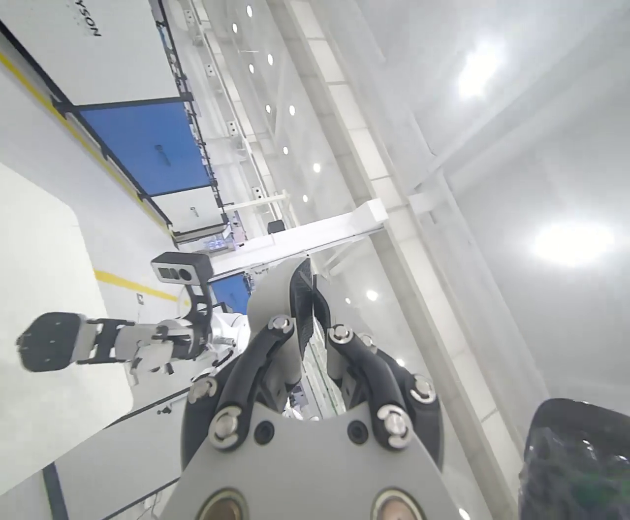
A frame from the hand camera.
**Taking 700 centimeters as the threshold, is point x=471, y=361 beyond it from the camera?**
no

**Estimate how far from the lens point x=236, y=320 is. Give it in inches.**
The camera is 16.0 inches from point x=236, y=320.

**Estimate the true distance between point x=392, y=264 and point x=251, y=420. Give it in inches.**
Looks like 144.9 inches.

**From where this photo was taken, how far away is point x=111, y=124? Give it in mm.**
Looks like 1960 millimeters.

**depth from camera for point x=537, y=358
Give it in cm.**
The depth is 235.8 centimeters.

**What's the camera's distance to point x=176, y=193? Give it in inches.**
I'd estimate 120.1 inches.

